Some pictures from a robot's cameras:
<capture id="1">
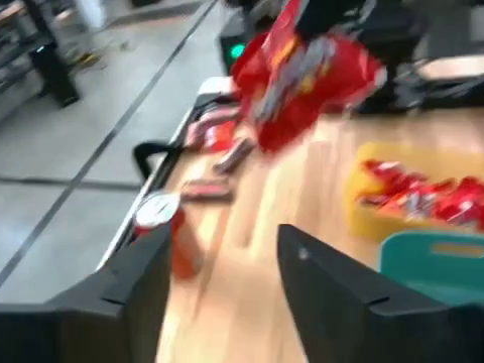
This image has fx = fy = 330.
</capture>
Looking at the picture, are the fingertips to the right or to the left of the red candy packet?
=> left
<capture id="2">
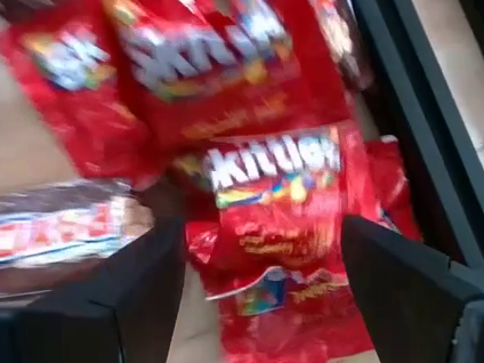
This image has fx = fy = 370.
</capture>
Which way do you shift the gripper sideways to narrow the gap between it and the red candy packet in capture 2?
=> left
